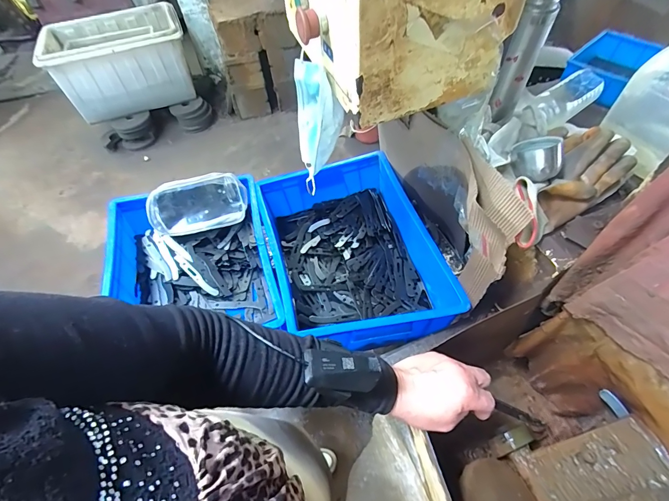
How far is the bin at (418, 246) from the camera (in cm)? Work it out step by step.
Endpoints: (341, 161), (387, 344)
Real span ≈ 39.2 cm
Span in pixels = √((387 - 341)² + (344 - 161)²) = 189 px
Focal length ≈ 350 px
Distance from the camera = focal length × real span / span in pixels = 350 × 39.2 / 189 = 72.6 cm
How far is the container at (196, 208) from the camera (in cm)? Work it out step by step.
Endpoints: (147, 214), (247, 194)
Real span ≈ 22.6 cm
Span in pixels = √((247 - 147)² + (214 - 194)²) = 102 px
Distance from the camera = focal length × real span / span in pixels = 350 × 22.6 / 102 = 77.5 cm
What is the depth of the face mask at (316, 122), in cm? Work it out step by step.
Endpoints: (302, 49), (313, 195)
Real span ≈ 22.1 cm
Span in pixels = √((313 - 302)² + (195 - 49)²) = 146 px
Distance from the camera = focal length × real span / span in pixels = 350 × 22.1 / 146 = 53.0 cm
